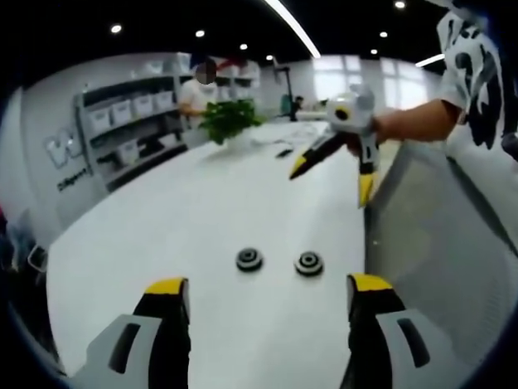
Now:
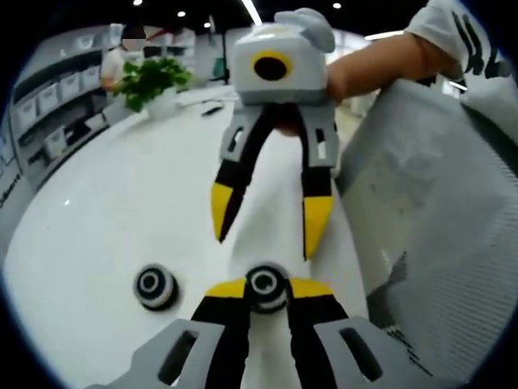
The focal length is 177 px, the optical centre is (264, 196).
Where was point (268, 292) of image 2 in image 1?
[310, 264]
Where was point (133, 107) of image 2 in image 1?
[215, 140]
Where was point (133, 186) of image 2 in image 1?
[229, 205]
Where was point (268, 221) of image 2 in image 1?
[316, 235]
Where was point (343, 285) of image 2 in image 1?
[351, 272]
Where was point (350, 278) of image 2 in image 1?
[356, 269]
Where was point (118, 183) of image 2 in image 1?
[214, 201]
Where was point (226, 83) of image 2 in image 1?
[294, 119]
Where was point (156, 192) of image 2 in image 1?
[247, 211]
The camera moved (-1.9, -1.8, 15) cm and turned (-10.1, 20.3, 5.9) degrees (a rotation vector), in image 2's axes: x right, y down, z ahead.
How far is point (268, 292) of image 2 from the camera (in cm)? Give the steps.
In image 1: (310, 264)
Lens distortion: too large to triangulate
Estimated depth ≈ 11.5 cm
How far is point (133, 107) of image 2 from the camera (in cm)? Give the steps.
In image 1: (215, 140)
Lens distortion: too large to triangulate
Estimated depth ≈ 50.5 cm
